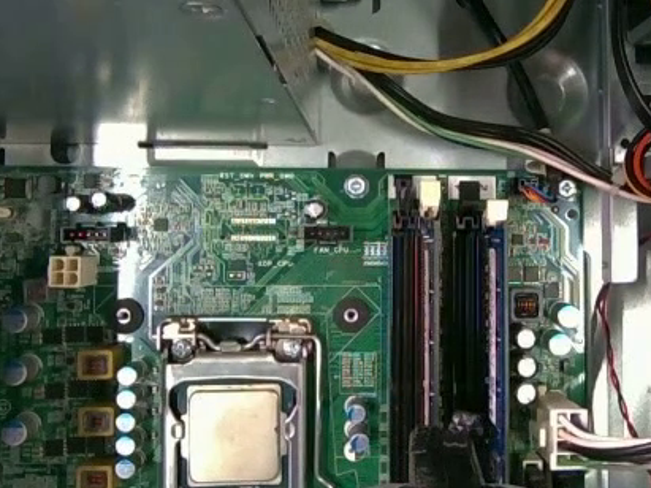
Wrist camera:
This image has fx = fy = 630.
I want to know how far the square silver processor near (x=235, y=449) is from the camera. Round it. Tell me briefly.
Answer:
Depth: 8 inches.
